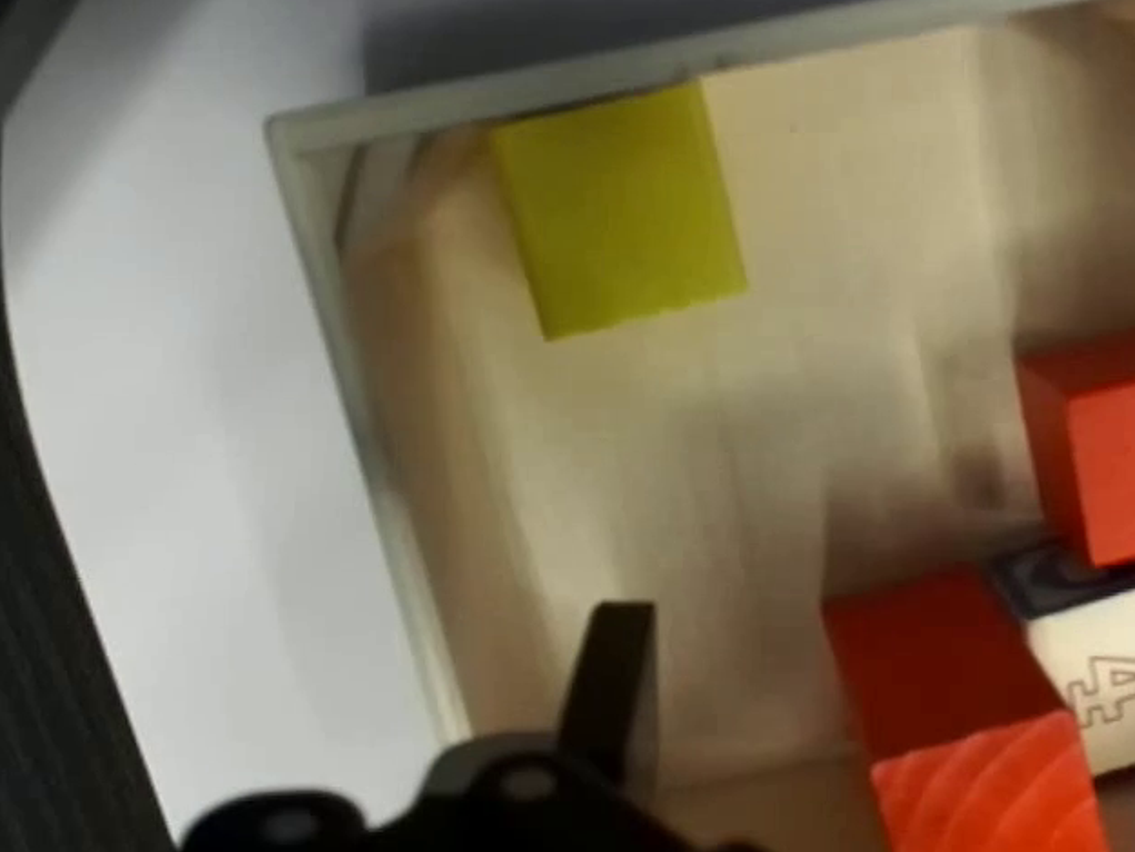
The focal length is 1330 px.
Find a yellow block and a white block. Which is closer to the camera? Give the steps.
Yellow block: at (605, 166), depth ≈ 18.2 cm
White block: at (1114, 620), depth ≈ 21.0 cm
Depths: 18.2 < 21.0
Answer: yellow block
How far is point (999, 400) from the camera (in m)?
0.229
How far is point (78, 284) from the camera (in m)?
0.212
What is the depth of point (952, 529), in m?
0.236
